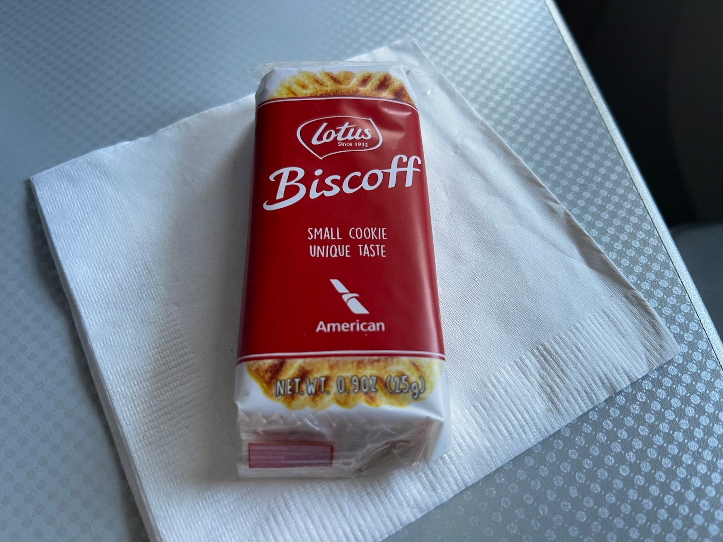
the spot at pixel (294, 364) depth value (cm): 15.9
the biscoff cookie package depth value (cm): 16.7
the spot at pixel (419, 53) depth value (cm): 23.1
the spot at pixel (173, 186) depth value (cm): 20.4
